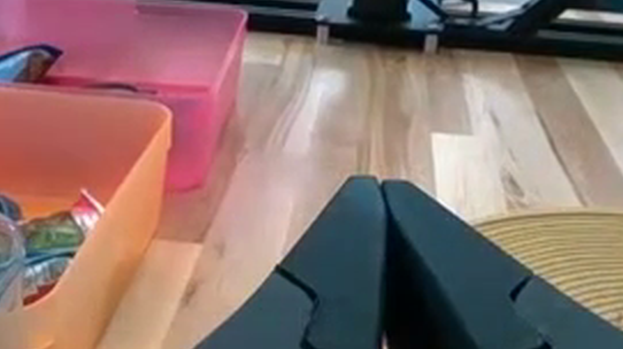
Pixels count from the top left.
**Between the spot at pixel <81, 315> and the spot at pixel <194, 72>, how much farther out is the latter?**
29.8 centimeters

**Between the spot at pixel <313, 237> and the spot at pixel <614, 148>, which is at greater depth?**
the spot at pixel <614, 148>

**If you measured from the camera, would the spot at pixel <373, 191> or the spot at pixel <242, 290> be closer?**
the spot at pixel <373, 191>

**How far is the spot at pixel <350, 81> from me, looking through this camera?**
64.9 centimeters

**How far is the spot at pixel <373, 191> to the spot at pixel <350, 81>?**
55.8 centimeters

**distance from the spot at pixel <242, 290> to the spot at pixel <81, 315>?**
9.0 centimeters

